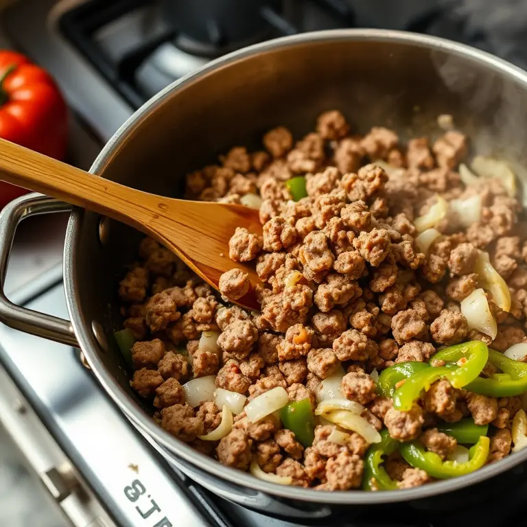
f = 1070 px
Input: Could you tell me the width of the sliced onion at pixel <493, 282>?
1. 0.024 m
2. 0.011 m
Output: 2
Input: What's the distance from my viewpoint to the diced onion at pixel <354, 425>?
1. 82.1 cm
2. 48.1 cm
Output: 2
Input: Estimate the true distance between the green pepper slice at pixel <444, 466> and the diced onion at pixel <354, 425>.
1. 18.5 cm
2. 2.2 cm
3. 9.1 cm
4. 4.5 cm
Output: 4
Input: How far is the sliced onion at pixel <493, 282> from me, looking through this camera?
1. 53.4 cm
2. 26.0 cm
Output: 1
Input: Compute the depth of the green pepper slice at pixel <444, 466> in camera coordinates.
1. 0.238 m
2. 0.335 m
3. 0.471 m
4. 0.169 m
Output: 3
